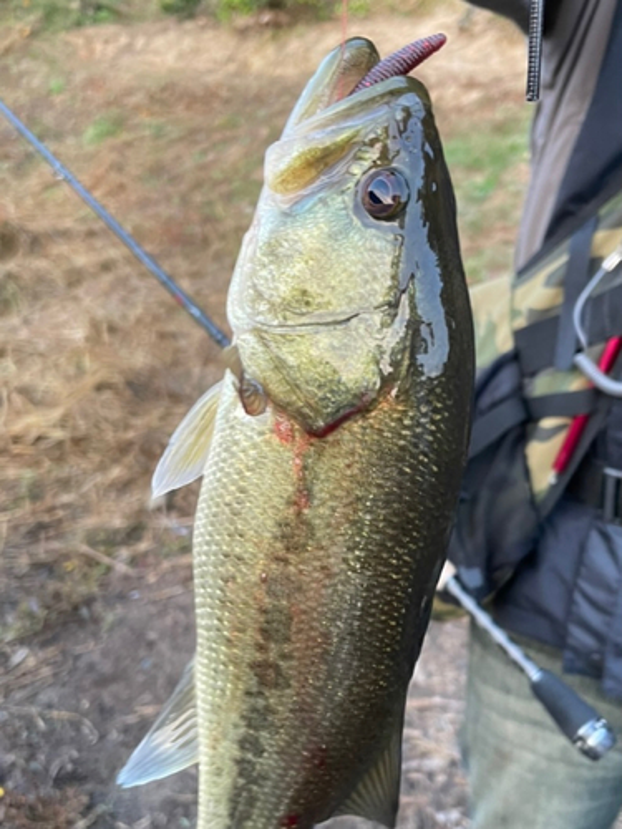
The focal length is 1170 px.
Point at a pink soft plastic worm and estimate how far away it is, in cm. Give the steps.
Pixel: (402, 62)
Endpoints: (350, 93), (445, 37)
Size in pixels = √((445 - 350)² + (93 - 37)²) = 110 px
Real size ≈ 3.4 cm
Distance from the camera = focal length · real size / size in pixels = 1170 · 3.4 / 110 = 36.2 cm
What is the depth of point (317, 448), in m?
0.369
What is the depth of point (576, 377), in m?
0.442
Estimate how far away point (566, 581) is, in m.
0.454
